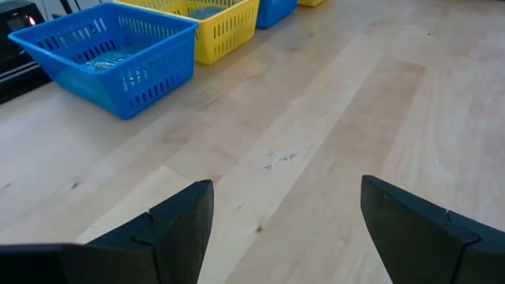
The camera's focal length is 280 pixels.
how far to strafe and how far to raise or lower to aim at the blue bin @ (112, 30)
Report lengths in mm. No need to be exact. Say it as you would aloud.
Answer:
Left: one hundred eighty-nine millimetres and up: sixty-four millimetres.
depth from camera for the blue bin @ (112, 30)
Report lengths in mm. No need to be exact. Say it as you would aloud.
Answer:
Three hundred thirty-two millimetres.
